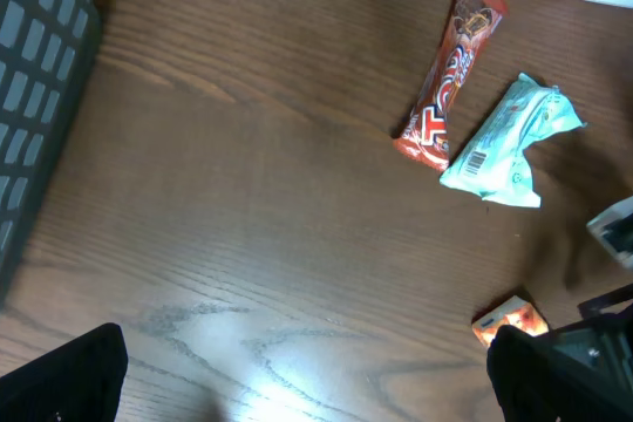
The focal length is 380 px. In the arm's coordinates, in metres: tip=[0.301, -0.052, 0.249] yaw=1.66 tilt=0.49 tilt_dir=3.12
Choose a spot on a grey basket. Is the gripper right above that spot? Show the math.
Grey basket: pixel (13, 47)
Where the gripper would land: (289, 254)
Offset right in the image ≈ -0.177 m
Offset up in the image ≈ 0.139 m
Image right, in the arm's axes = (cos(yaw), sin(yaw)) = (cos(1.66), sin(1.66)) = (-0.089, 0.996)
Image up, in the arm's axes = (-sin(yaw), cos(yaw)) = (-0.996, -0.089)
Move = offset right * image right + offset up * image up = -0.177 * (-0.089, 0.996) + 0.139 * (-0.996, -0.089) = (-0.123, -0.189) m
New position = tip + move = (0.301, -0.052) + (-0.123, -0.189) = (0.178, -0.241) m
Length of the move = sqrt((-0.123)^2 + (-0.189)^2) = 0.225 m
Lined up (within 0.02 m)? 0.225 >= 0.02, so no
